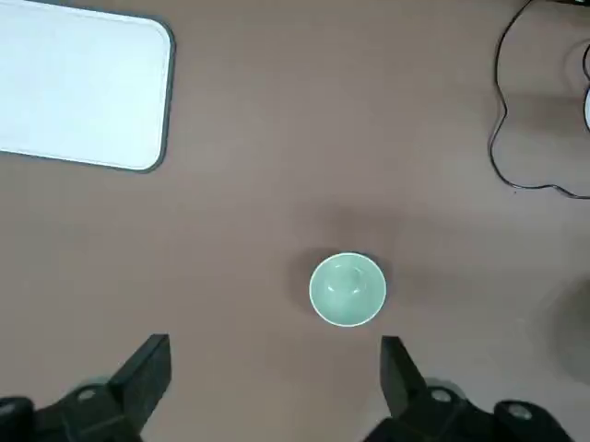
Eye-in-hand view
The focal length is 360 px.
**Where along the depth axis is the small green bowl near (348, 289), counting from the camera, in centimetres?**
59.8 centimetres

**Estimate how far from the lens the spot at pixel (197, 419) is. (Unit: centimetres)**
65.3 centimetres

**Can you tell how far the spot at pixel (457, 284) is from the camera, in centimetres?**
61.1 centimetres

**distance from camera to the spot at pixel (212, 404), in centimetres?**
64.9 centimetres

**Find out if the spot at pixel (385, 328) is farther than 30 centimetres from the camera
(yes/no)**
yes

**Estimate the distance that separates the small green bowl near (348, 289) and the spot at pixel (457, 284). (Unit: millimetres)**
191 millimetres

